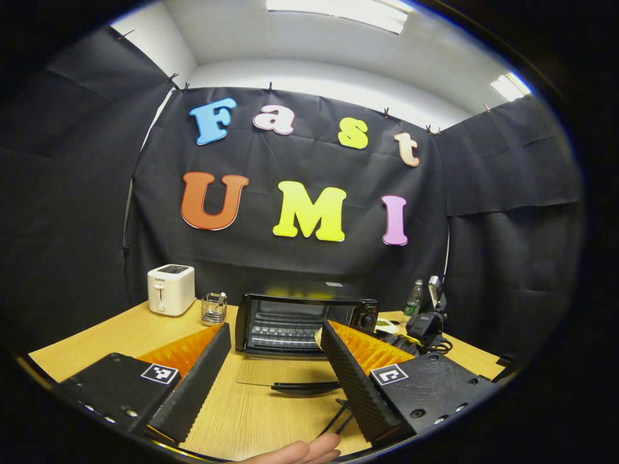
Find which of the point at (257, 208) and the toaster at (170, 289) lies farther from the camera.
point at (257, 208)
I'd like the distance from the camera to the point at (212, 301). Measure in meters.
0.527
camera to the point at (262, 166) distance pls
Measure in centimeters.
91.6
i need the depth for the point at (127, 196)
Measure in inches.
26.0
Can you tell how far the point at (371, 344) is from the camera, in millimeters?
105
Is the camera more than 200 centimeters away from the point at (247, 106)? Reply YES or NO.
NO
